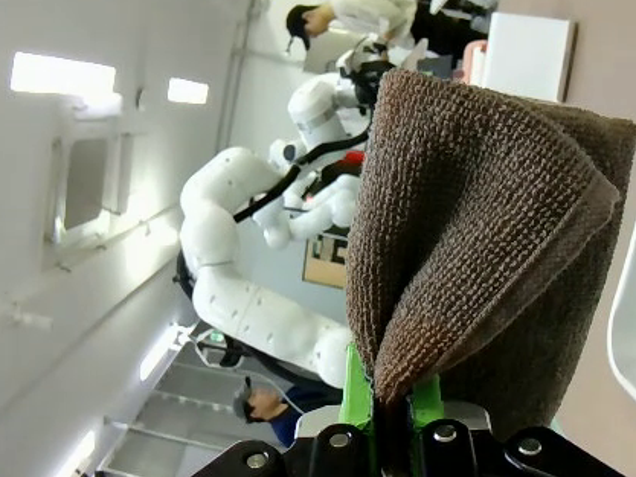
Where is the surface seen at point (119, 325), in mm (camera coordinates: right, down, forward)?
(-1482, 653, 3956)

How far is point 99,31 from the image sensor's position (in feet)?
9.316

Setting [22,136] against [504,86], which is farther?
[22,136]

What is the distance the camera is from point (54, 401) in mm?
3018

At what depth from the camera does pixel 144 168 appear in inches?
155.70

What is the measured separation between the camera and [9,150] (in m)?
2.274

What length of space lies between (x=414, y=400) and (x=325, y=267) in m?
3.322

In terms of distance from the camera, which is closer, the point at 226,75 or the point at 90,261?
the point at 90,261

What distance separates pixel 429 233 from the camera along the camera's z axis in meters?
0.117

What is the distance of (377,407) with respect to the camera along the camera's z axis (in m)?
0.114

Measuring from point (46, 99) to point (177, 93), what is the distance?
186.9cm

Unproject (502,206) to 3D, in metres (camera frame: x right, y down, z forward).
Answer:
(0.037, -0.006, 0.108)

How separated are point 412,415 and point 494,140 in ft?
0.192

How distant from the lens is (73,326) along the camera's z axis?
3.215 metres

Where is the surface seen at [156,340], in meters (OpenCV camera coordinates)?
(-1.446, 0.912, 4.783)

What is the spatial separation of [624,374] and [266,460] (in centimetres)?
36.0

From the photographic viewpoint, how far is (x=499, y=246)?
0.351 feet

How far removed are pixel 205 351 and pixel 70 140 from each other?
1.365 meters

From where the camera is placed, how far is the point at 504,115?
109 millimetres

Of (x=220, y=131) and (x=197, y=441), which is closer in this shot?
(x=197, y=441)

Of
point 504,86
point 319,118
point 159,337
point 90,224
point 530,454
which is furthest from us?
point 159,337

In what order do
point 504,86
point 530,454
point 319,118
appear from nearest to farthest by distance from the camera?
point 530,454 < point 504,86 < point 319,118

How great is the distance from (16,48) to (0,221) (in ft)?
2.587
